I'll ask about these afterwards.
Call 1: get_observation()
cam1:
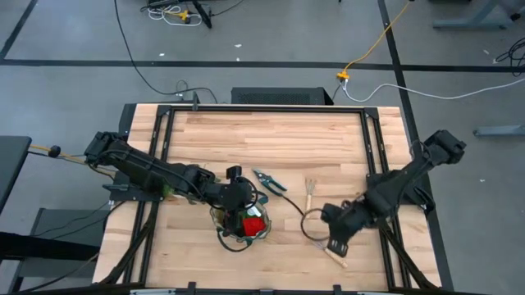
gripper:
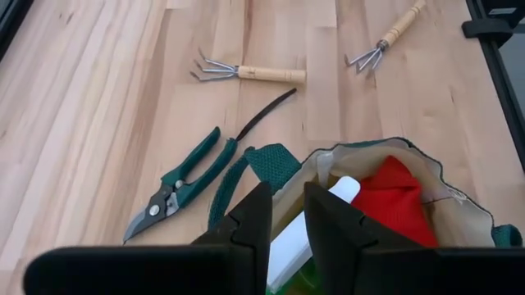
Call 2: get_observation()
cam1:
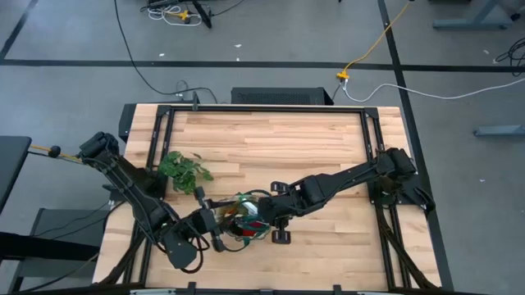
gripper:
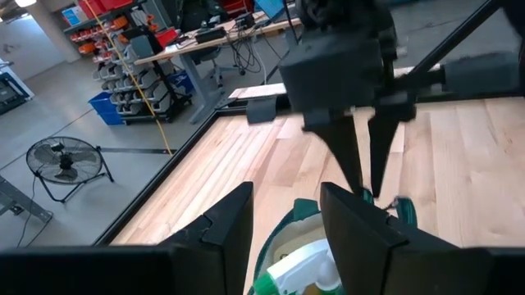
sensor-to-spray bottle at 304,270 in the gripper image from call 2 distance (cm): 21.8
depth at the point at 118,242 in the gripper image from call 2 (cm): 53.9
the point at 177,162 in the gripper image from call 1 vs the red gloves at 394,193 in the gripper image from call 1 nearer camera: red gloves at 394,193 in the gripper image from call 1
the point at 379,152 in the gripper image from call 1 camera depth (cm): 17.2
